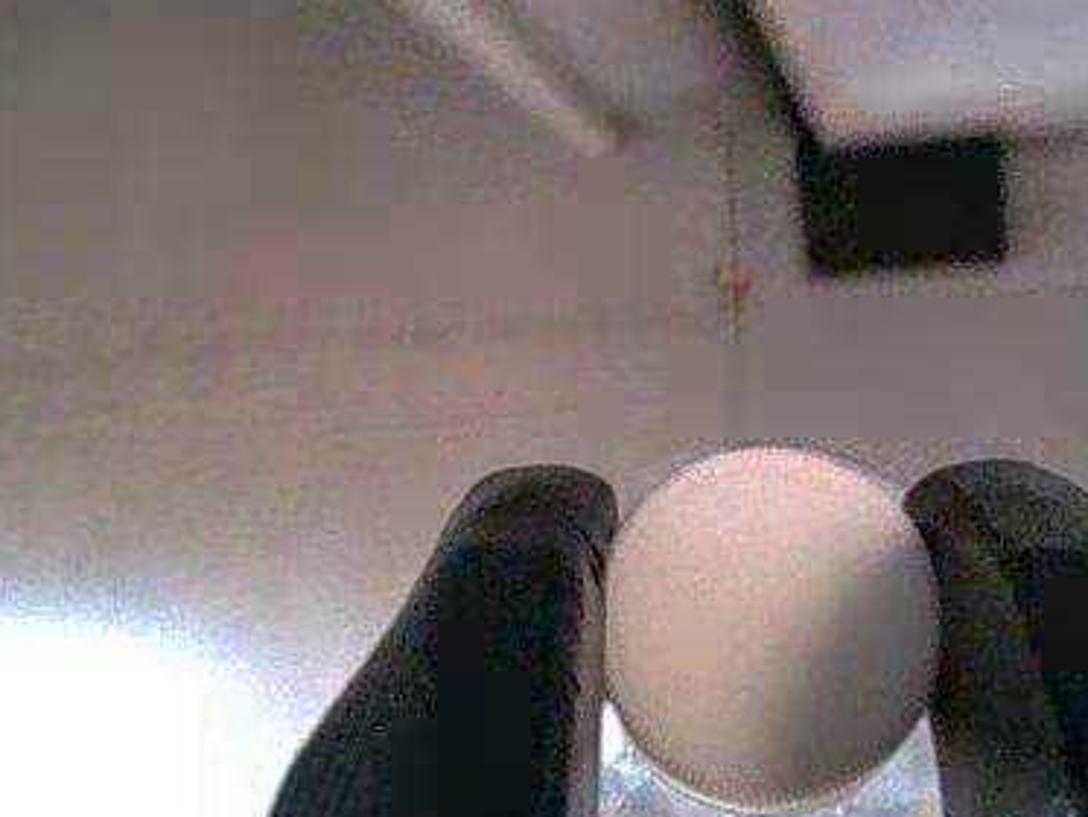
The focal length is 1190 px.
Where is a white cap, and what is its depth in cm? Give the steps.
Location: (771, 585)
Opposite edges: (772, 447), (772, 809)
Size in pixels = 809 - 447 = 362 px
Actual size ≈ 2.8 cm
Depth = focal length * actual size / size in pixels = 1190 * 2.8 / 362 = 9.2 cm
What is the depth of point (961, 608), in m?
0.09
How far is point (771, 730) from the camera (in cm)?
8.6
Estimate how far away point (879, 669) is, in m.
0.09
